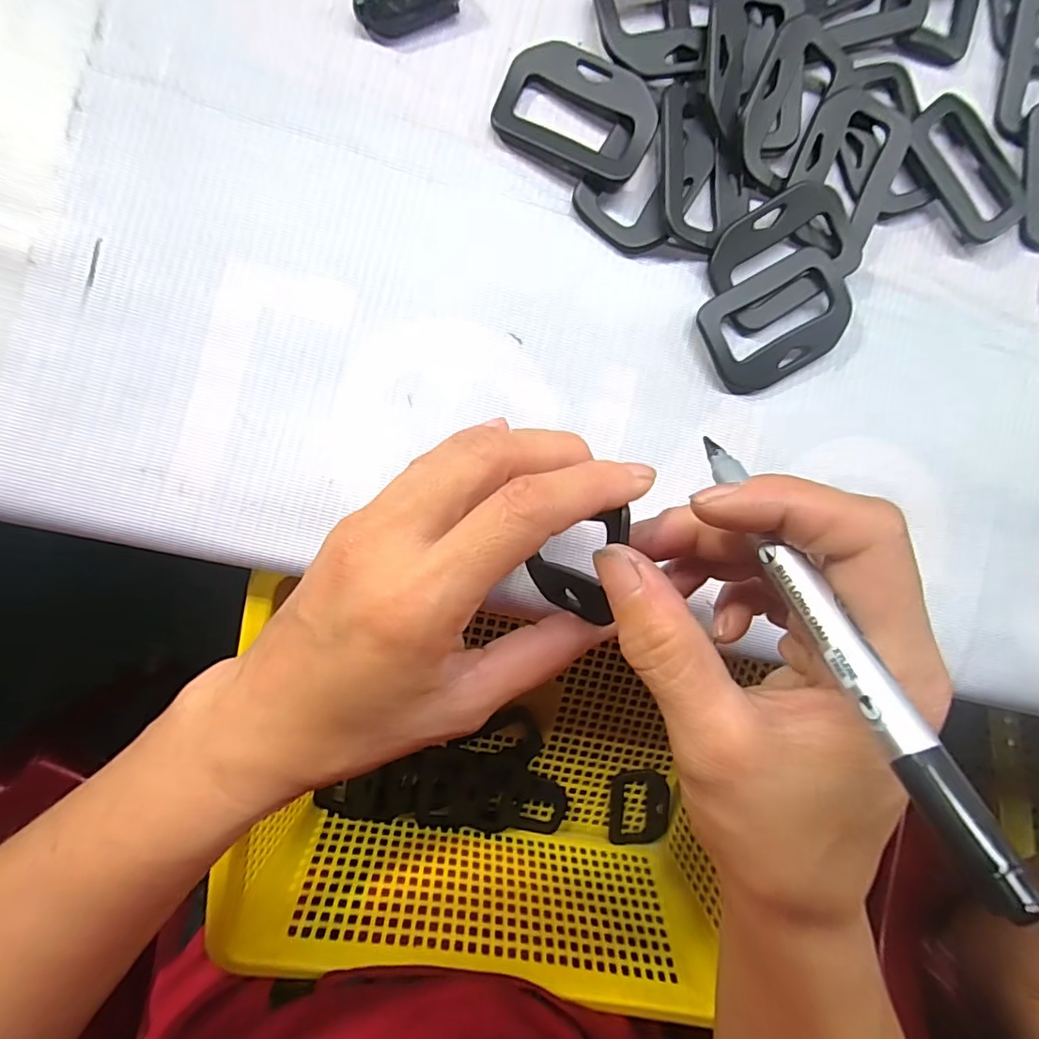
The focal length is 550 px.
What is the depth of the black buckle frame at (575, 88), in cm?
21.1
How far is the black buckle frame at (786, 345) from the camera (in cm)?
22.3
